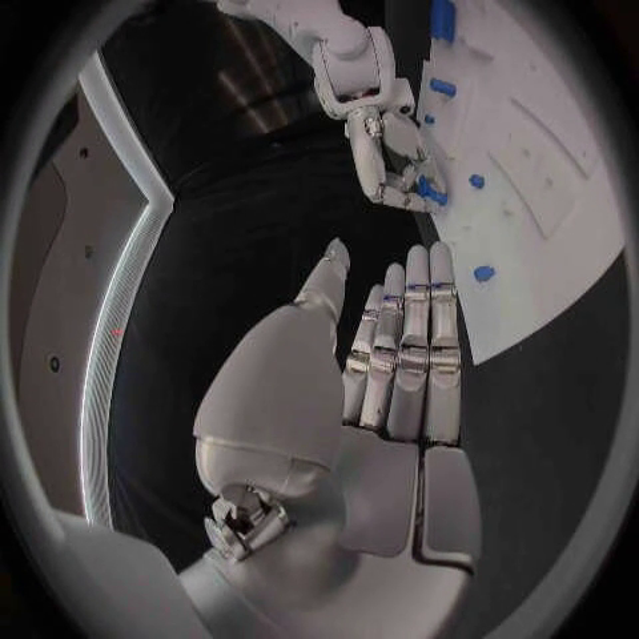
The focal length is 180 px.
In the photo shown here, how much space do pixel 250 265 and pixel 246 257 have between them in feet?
0.196

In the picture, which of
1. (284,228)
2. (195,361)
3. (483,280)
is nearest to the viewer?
(483,280)

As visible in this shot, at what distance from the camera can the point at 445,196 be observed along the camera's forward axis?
0.739 ft

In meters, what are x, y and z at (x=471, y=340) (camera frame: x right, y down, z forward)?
(0.221, 0.025, 0.212)

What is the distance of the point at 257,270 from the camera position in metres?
0.843

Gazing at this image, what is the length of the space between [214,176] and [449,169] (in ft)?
5.644

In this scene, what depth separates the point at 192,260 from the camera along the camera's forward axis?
36.43 inches

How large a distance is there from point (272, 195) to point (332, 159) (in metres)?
0.512

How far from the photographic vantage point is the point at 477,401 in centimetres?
20.1

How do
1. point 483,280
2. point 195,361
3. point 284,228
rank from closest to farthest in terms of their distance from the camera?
point 483,280
point 195,361
point 284,228

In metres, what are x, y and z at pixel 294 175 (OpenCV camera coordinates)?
(-0.198, -0.818, 1.115)

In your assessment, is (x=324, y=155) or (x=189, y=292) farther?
(x=324, y=155)

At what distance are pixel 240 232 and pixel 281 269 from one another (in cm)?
39.6

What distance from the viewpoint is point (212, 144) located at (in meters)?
1.053

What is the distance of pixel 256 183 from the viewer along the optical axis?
1135mm

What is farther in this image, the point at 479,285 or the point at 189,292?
the point at 189,292

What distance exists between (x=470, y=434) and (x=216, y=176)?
1920 mm

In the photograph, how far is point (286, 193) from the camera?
104.1 cm

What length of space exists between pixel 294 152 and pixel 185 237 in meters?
0.994

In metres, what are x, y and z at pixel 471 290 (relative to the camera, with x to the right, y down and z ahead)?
(0.218, -0.033, 0.209)

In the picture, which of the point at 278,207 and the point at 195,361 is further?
the point at 278,207

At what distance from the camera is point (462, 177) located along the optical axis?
0.188m

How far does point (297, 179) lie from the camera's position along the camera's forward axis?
109.2 cm
